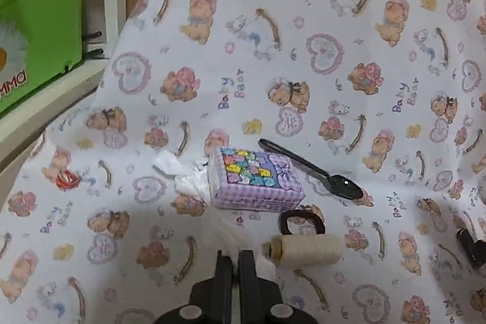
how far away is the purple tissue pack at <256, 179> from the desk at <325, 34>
5 inches
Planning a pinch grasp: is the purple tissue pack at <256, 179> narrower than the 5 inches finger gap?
yes
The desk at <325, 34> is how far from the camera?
8 inches
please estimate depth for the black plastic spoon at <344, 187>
10 inches
